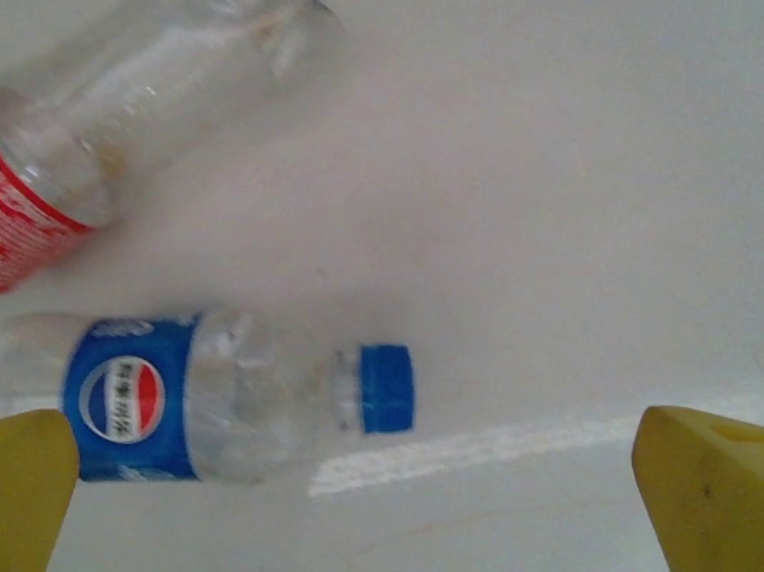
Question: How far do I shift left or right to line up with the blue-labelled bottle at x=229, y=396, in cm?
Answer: 3.9 cm to the left, more or less.

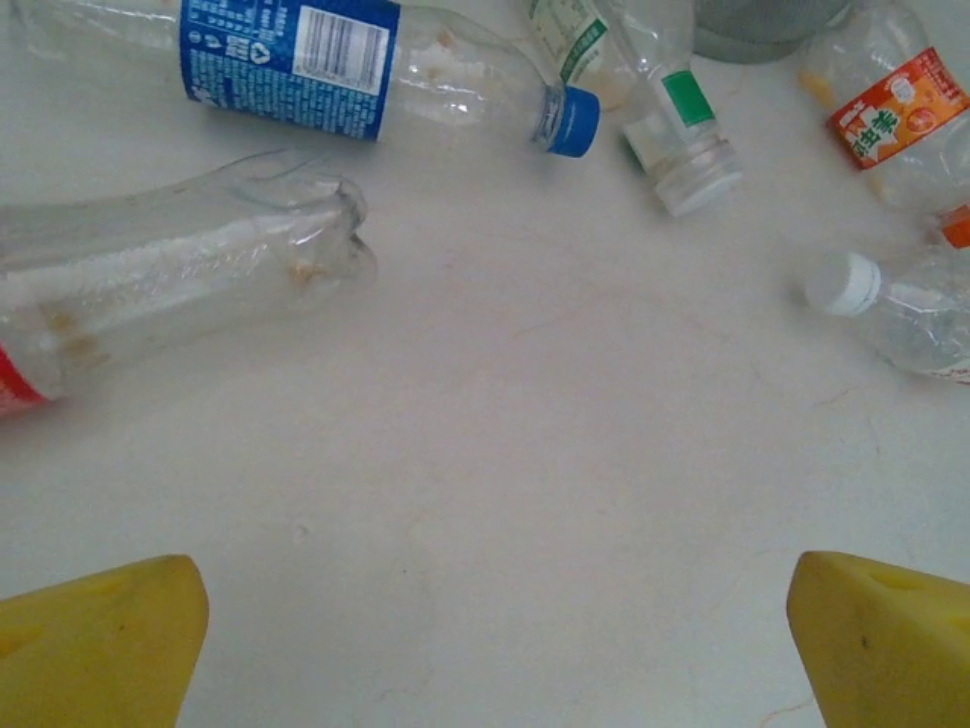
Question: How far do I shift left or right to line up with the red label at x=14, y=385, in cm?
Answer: 13.4 cm to the left, more or less.

